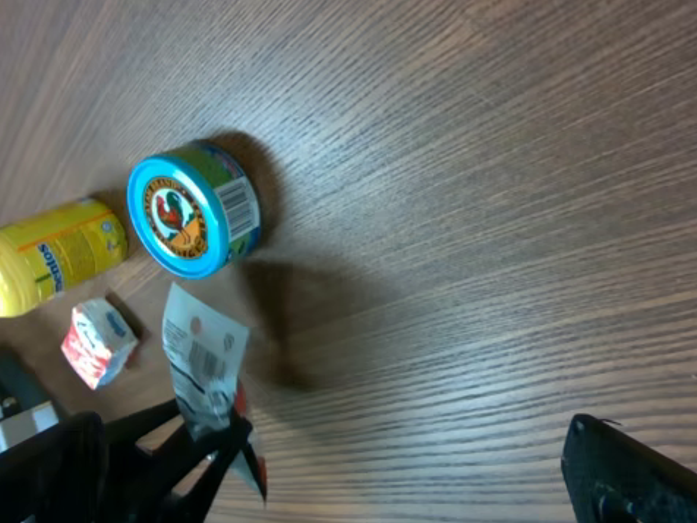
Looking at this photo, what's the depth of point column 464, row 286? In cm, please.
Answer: 22.7 cm
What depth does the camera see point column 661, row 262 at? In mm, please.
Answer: 182 mm
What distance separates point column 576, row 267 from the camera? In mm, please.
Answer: 198 mm
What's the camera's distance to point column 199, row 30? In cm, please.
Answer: 23.8 cm
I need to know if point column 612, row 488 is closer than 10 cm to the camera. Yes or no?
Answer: yes
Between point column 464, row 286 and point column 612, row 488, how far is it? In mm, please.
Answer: 150 mm
